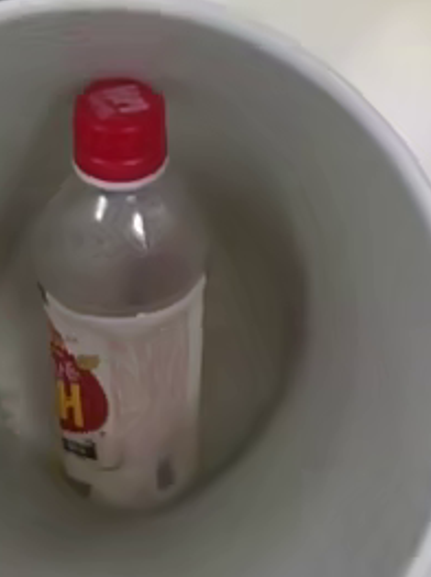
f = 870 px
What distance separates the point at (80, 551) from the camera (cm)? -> 36.3 cm.
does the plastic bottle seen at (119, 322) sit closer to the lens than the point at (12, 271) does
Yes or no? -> Yes.
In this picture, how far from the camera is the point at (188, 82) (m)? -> 0.291 m.
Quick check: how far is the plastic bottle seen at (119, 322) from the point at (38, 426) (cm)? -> 14.8 cm.
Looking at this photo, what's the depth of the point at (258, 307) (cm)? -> 45.1 cm.
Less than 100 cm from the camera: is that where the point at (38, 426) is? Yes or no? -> Yes.
